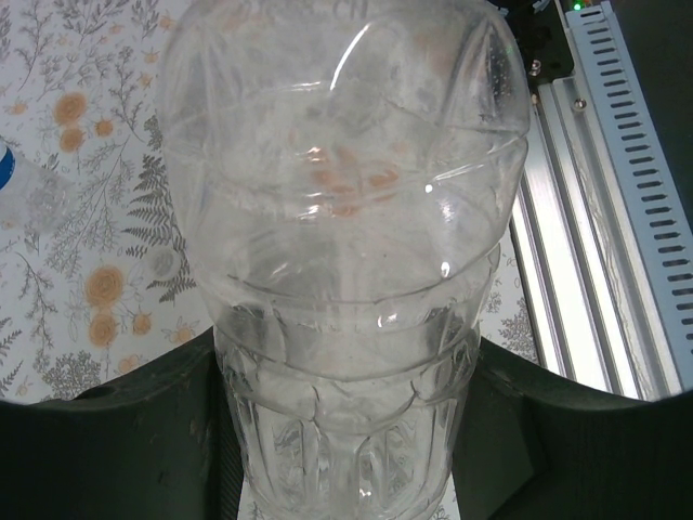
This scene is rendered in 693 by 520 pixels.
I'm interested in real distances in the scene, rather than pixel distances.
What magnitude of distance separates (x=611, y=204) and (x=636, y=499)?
0.358 metres

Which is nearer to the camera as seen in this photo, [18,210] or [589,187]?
[589,187]

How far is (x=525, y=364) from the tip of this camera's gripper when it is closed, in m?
0.070

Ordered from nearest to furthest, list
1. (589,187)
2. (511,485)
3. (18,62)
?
(511,485), (589,187), (18,62)

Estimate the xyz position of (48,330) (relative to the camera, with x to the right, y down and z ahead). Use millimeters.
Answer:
(-278, 66, 397)

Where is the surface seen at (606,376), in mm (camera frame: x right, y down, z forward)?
(196, 86, 312)

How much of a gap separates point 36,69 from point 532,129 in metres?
0.546

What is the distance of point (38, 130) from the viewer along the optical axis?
46.3 cm

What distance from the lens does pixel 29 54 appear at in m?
0.496

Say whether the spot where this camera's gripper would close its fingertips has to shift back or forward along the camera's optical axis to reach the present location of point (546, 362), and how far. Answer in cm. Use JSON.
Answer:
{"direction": "forward", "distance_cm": 17.2}

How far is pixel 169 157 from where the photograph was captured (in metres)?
0.416

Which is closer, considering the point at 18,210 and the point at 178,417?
the point at 178,417

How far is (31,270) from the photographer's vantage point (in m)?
0.417

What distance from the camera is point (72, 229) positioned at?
0.422 meters

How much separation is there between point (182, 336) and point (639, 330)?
36.9 centimetres

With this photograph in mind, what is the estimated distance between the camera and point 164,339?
37.6cm

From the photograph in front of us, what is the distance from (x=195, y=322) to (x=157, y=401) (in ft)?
1.049

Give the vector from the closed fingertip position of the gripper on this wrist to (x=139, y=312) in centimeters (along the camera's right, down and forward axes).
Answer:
(-18.7, 2.9, 23.7)

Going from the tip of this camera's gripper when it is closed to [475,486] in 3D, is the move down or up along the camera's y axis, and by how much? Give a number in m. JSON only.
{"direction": "down", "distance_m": 0.033}

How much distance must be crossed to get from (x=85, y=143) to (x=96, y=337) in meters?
0.210

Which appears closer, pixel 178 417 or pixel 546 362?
pixel 178 417

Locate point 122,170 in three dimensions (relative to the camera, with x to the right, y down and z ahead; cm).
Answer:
(-22.4, -9.2, 43.0)

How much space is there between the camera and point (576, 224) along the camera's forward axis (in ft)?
1.126

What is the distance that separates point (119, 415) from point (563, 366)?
1.085ft

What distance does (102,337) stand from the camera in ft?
1.267

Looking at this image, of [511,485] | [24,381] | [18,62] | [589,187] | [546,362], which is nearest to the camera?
[511,485]

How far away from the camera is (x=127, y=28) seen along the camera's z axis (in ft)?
1.577
